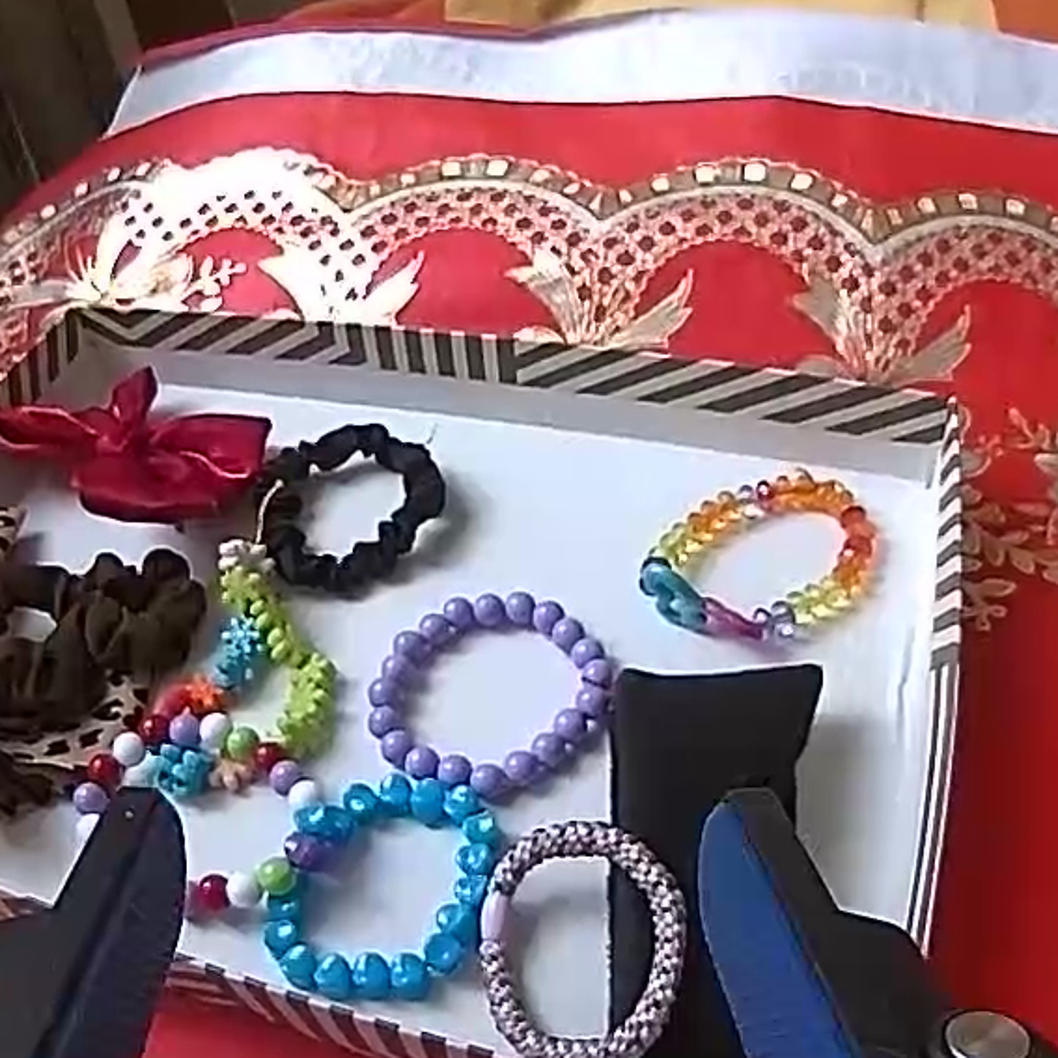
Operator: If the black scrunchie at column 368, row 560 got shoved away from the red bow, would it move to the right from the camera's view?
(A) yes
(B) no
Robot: A
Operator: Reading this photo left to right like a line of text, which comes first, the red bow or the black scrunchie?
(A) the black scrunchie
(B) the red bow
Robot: B
